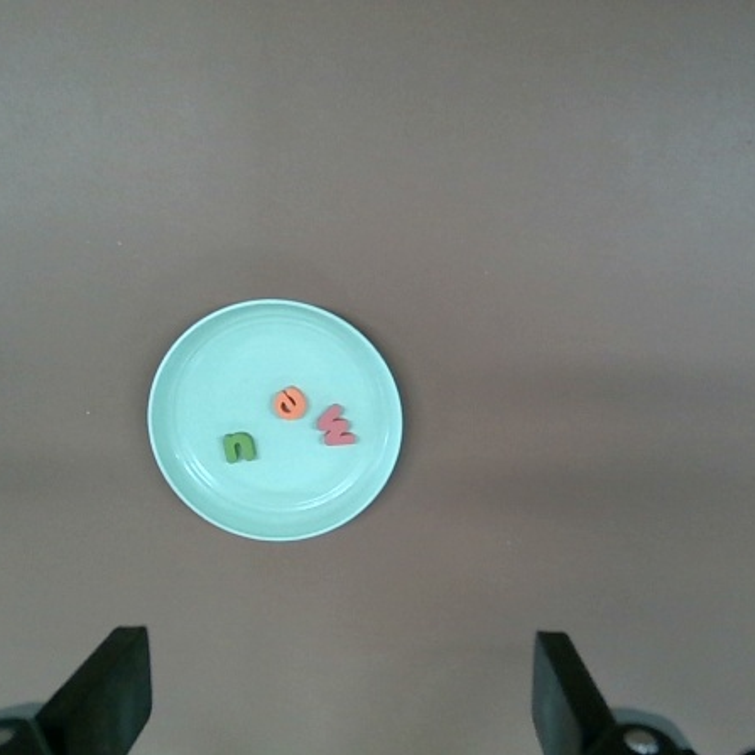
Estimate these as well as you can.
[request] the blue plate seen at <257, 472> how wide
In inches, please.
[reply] roughly 7.8 in
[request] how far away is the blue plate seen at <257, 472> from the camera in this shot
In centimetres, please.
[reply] roughly 54.3 cm
